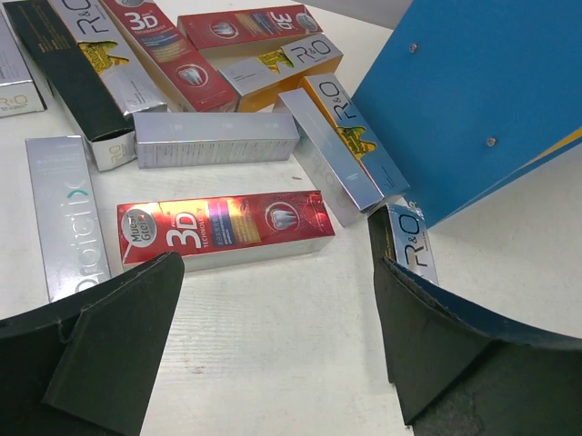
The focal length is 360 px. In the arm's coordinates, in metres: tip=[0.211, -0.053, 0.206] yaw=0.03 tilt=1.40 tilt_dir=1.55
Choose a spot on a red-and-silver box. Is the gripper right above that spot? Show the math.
Red-and-silver box: pixel (229, 36)
Where the gripper would land: (214, 342)
Error right in the picture ~ -0.029 m (measured in the arm's xy plane; from this camera angle, the point appears right of the landing spot)
Error up in the picture ~ 0.352 m
Picture right, in the arm's axes = (cos(yaw), sin(yaw)) = (cos(0.03), sin(0.03)) = (1.000, 0.030)
Picture up, in the arm's axes = (-sin(yaw), cos(yaw)) = (-0.030, 1.000)
Move = error right * picture right + error up * picture up = -0.029 * (1.000, 0.030) + 0.352 * (-0.030, 1.000) = (-0.040, 0.351) m
Goal = tip + move = (0.211, -0.053) + (-0.040, 0.351) = (0.171, 0.298) m
Length of the move = sqrt((-0.040)**2 + 0.351**2) = 0.353 m
Lined up (within 0.02 m)? 0.353 >= 0.02, so no
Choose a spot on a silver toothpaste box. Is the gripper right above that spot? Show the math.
Silver toothpaste box: pixel (67, 220)
Where the gripper would land: (214, 342)
Error right in the picture ~ -0.131 m
Error up in the picture ~ 0.078 m
Picture right, in the arm's axes = (cos(yaw), sin(yaw)) = (cos(0.03), sin(0.03)) = (1.000, 0.030)
Picture up, in the arm's axes = (-sin(yaw), cos(yaw)) = (-0.030, 1.000)
Move = error right * picture right + error up * picture up = -0.131 * (1.000, 0.030) + 0.078 * (-0.030, 1.000) = (-0.133, 0.074) m
Goal = tip + move = (0.211, -0.053) + (-0.133, 0.074) = (0.078, 0.021) m
Length of the move = sqrt((-0.133)**2 + 0.074**2) = 0.152 m
Lined up (within 0.02 m)? 0.152 >= 0.02, so no
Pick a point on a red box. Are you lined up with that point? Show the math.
Red box: pixel (215, 232)
Where the gripper would land: (214, 342)
Error right in the picture ~ -0.014 m
Error up in the picture ~ 0.086 m
Picture right, in the arm's axes = (cos(yaw), sin(yaw)) = (cos(0.03), sin(0.03)) = (1.000, 0.030)
Picture up, in the arm's axes = (-sin(yaw), cos(yaw)) = (-0.030, 1.000)
Move = error right * picture right + error up * picture up = -0.014 * (1.000, 0.030) + 0.086 * (-0.030, 1.000) = (-0.017, 0.086) m
Goal = tip + move = (0.211, -0.053) + (-0.017, 0.086) = (0.194, 0.033) m
Length of the move = sqrt((-0.017)**2 + 0.086**2) = 0.088 m
Lined up (within 0.02 m)? 0.088 >= 0.02, so no
